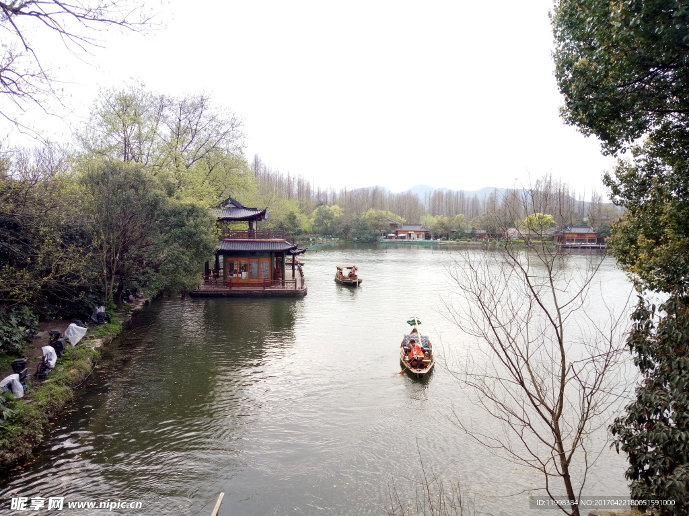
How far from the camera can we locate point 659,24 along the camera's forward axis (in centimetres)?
537

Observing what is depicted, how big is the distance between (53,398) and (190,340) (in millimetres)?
6207

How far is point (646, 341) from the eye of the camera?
5.59 m

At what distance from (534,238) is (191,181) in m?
24.3

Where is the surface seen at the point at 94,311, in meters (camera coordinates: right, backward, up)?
(-9.27, -15.84, -1.98)

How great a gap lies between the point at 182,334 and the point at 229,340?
2070mm

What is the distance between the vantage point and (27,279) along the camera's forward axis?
396 inches

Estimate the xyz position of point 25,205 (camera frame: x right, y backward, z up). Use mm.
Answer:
(-6937, -9281, 1148)

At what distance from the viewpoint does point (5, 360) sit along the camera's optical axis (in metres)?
10.4

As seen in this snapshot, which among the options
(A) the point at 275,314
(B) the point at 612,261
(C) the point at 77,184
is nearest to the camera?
(C) the point at 77,184

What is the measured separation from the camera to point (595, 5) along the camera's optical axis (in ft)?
20.1

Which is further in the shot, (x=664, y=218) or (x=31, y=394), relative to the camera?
(x=31, y=394)

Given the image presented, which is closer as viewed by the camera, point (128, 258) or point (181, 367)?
point (181, 367)

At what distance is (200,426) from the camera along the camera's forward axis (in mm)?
9477

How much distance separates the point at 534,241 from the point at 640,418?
253 centimetres

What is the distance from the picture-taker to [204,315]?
65.0 ft

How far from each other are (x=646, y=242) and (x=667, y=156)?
60.1 inches

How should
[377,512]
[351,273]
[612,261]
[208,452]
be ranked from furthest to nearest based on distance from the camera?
[612,261] > [351,273] > [208,452] > [377,512]

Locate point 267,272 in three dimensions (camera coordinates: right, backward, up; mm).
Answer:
(-4698, -26047, -882)

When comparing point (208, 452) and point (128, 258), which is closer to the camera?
point (208, 452)

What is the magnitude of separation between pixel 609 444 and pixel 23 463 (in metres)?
11.6

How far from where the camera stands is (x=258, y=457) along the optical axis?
330 inches

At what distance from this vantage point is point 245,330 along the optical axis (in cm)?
1736
